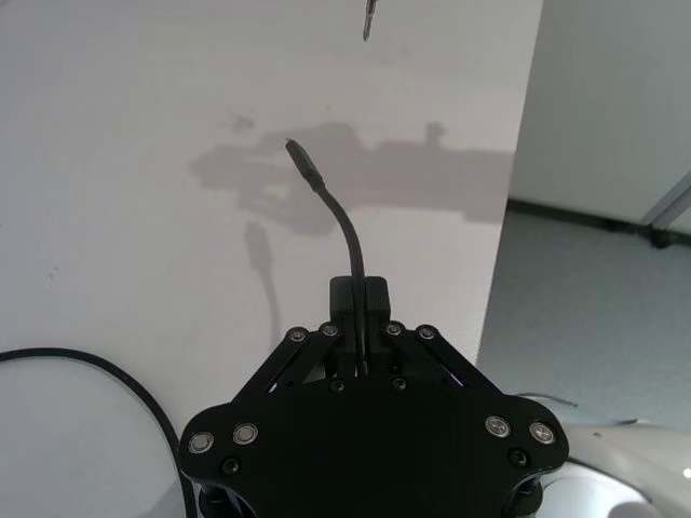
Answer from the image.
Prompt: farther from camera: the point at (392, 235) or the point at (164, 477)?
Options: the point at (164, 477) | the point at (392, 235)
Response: the point at (392, 235)

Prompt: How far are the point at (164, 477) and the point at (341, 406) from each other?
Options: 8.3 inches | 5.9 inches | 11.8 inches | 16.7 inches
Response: 5.9 inches

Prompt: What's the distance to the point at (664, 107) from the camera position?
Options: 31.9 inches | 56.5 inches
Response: 31.9 inches

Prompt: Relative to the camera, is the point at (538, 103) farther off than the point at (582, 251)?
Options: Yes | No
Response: No

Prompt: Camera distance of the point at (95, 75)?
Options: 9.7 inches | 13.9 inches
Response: 13.9 inches

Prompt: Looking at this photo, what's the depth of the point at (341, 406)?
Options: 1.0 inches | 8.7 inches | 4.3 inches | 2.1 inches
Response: 4.3 inches

